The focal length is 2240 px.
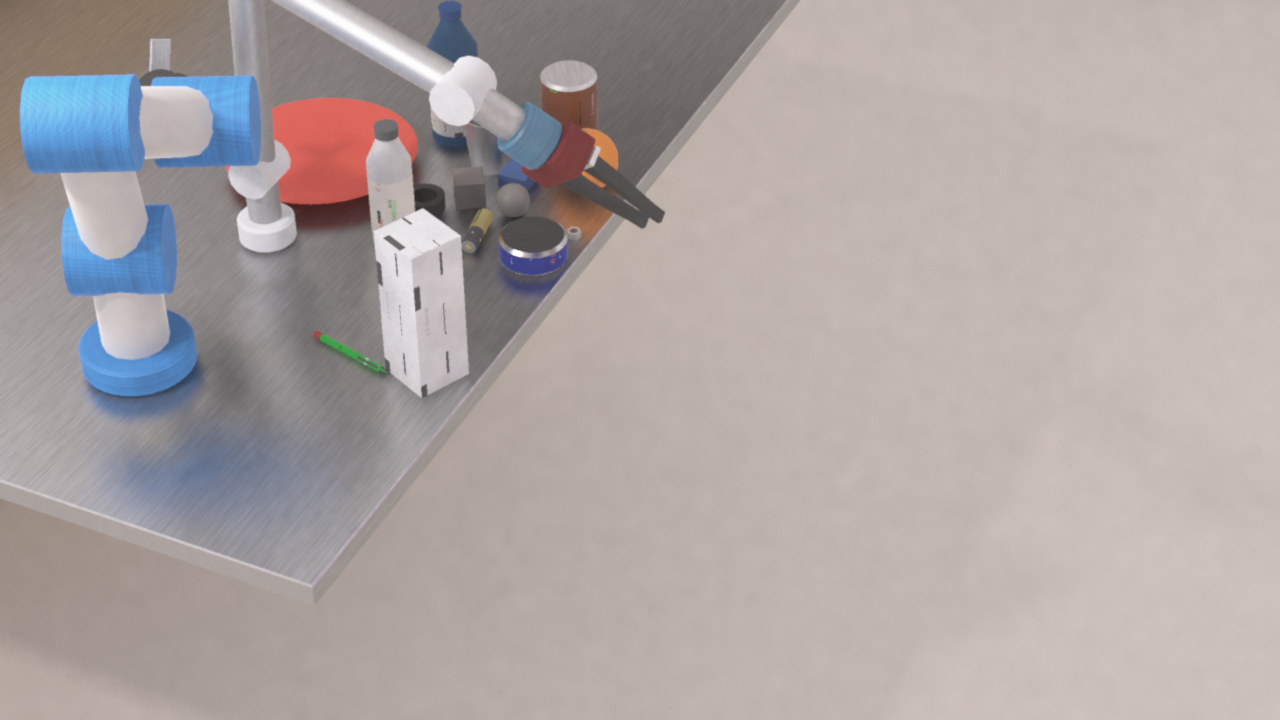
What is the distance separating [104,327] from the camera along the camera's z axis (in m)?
2.540

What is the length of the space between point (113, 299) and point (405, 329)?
0.327 meters

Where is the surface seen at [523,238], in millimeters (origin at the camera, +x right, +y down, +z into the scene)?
(-143, -149, 2743)

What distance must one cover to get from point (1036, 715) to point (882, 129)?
1.557 meters

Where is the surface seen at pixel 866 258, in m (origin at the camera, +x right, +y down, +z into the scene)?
(0.415, -0.186, 4.108)

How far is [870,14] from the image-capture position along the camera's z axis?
189.05 inches

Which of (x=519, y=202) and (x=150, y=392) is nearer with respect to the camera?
(x=150, y=392)

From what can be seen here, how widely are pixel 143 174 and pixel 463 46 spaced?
0.449 m

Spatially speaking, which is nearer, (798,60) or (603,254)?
(603,254)

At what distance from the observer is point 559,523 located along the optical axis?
11.645ft

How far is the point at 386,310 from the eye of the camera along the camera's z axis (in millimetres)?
2534

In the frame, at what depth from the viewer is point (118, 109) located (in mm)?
2285

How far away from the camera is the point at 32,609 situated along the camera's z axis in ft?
11.147

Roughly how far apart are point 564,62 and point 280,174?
0.420m

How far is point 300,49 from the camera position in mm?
3160

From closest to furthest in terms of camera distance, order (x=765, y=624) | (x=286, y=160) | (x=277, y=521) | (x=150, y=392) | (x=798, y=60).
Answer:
(x=277, y=521) < (x=150, y=392) < (x=286, y=160) < (x=765, y=624) < (x=798, y=60)

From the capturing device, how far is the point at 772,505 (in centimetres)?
358.3

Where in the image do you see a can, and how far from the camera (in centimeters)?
[570,93], 287.7 centimeters
